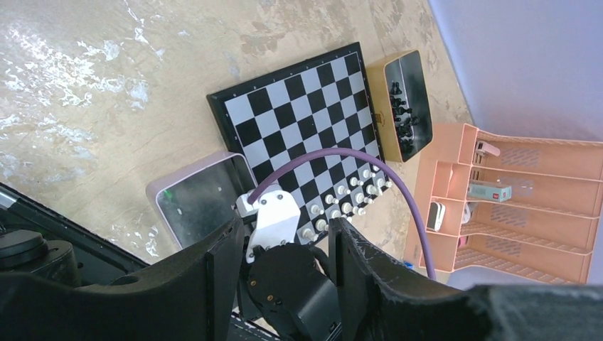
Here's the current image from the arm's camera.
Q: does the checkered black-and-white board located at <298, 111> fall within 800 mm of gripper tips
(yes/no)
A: yes
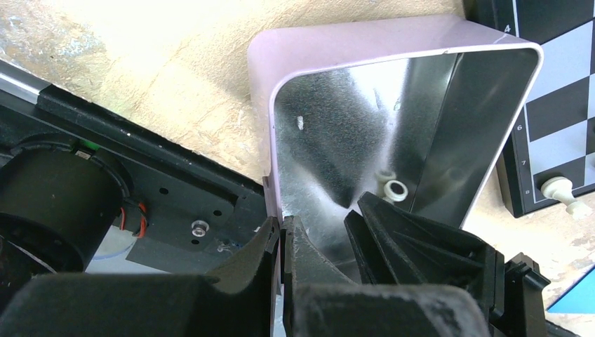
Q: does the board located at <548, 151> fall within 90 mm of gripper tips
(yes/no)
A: no
